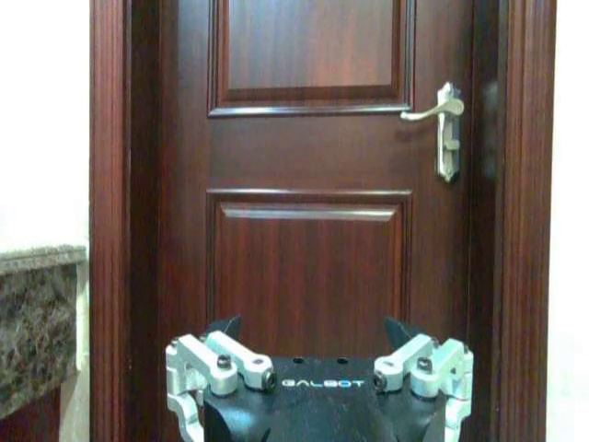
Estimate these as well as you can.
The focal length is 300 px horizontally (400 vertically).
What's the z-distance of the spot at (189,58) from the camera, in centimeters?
67.5 centimeters

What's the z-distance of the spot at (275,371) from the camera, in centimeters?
13.5 centimeters

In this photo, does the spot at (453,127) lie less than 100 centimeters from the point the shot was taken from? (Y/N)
Y

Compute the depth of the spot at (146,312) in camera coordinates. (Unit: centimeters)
64.0 centimeters

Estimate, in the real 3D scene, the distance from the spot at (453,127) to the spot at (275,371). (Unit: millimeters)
595 millimeters

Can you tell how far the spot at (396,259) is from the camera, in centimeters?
62.8 centimeters

